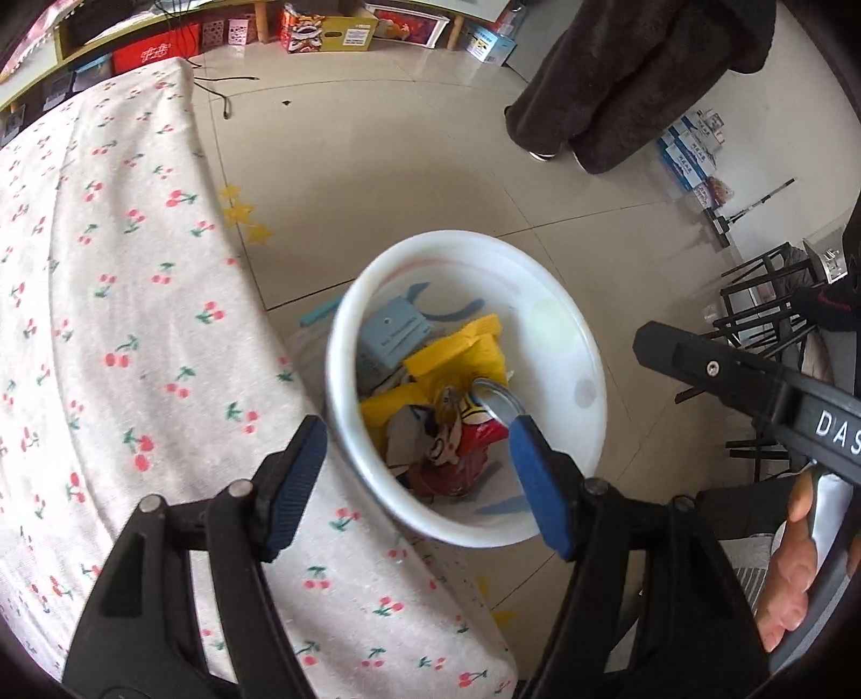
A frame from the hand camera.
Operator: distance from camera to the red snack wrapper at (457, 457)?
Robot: Close to 22.6 cm.
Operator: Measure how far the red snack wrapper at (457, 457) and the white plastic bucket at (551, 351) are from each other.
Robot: Straight line: 10.9 cm.
